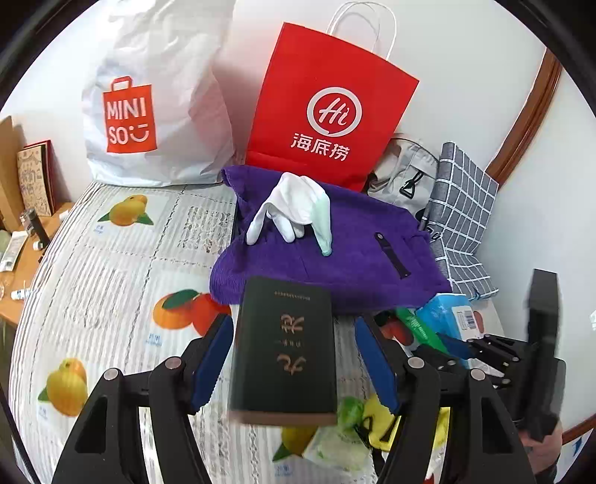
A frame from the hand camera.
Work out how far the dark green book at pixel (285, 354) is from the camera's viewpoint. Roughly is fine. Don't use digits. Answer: sixteen centimetres
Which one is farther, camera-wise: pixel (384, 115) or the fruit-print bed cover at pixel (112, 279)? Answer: pixel (384, 115)
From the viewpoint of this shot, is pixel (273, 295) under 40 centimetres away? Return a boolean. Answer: true
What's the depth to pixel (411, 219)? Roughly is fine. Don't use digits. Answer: forty centimetres
